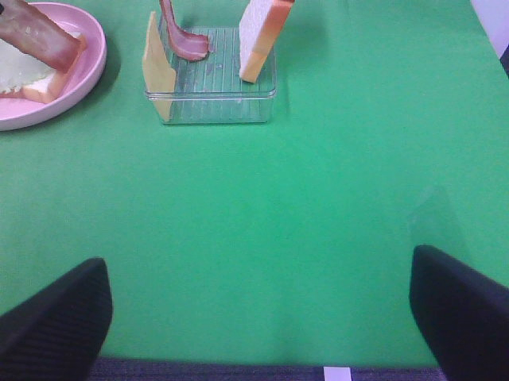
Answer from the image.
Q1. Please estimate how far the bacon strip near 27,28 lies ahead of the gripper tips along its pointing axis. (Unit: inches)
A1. 13.7 inches.

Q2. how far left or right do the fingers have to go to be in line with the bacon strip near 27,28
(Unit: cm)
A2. Left 22.9 centimetres.

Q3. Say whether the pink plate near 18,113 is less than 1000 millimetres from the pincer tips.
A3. Yep.

